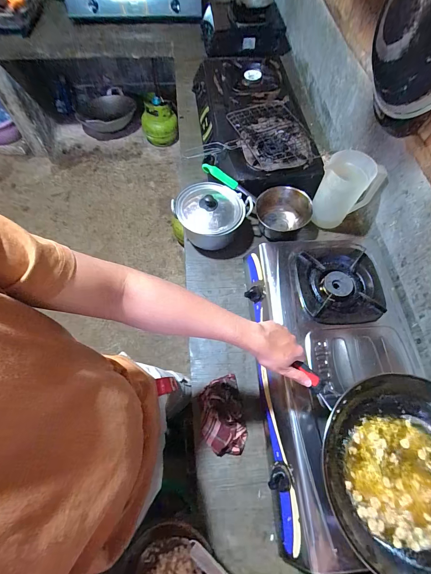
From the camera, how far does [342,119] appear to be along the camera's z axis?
1.050 metres

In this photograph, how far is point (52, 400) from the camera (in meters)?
0.273

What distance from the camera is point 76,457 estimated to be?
28.8cm

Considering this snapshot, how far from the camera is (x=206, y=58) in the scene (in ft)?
4.197

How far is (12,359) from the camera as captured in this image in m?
0.233

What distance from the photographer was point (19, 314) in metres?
0.256

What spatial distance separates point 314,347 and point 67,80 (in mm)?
2534

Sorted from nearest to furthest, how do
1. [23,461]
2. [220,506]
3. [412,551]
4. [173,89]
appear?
1. [23,461]
2. [412,551]
3. [220,506]
4. [173,89]

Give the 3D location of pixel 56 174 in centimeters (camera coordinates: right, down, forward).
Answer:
(-110.8, -78.2, 194.0)

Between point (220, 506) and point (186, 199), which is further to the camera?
point (186, 199)

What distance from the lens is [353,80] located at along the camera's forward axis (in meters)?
0.975

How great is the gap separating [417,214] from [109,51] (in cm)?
172.2

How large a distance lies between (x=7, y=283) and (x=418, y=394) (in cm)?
65.0

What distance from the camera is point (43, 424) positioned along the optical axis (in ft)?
0.849

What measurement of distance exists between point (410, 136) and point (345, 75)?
1.504ft

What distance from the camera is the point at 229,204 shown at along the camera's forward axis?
2.779 ft

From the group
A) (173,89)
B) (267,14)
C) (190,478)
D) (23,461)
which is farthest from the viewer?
(173,89)

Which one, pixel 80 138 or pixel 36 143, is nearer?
pixel 36 143

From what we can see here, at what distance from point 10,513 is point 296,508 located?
537mm

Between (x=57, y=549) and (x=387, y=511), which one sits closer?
(x=57, y=549)

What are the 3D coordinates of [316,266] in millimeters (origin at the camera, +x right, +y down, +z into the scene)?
(278, -57, 763)

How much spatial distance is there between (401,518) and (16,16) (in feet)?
7.619

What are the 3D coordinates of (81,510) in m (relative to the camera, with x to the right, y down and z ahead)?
(-0.132, 0.220, 0.273)
